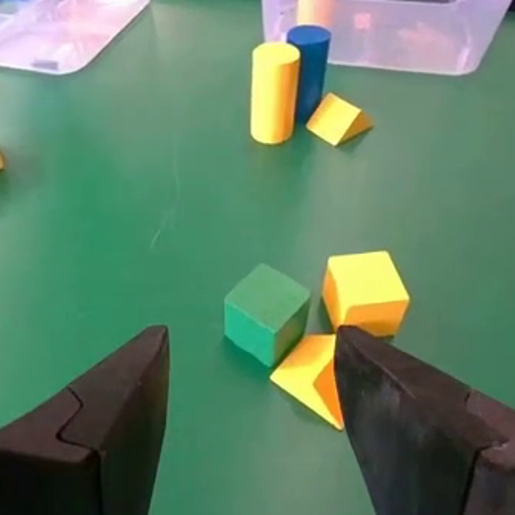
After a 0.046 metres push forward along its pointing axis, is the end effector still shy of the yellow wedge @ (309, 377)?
yes
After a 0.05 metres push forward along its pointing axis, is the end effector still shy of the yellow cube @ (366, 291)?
yes
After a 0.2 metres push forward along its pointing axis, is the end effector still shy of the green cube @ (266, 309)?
no
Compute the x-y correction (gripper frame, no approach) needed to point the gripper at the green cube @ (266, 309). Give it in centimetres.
right by 1.4 centimetres / down by 3.9 centimetres
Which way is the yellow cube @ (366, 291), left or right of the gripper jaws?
right
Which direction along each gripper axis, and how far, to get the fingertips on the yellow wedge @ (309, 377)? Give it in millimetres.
right by 32 millimetres / down by 65 millimetres / forward by 91 millimetres
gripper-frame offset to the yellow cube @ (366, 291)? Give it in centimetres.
right by 6.0 centimetres / down by 3.4 centimetres / forward by 11.3 centimetres
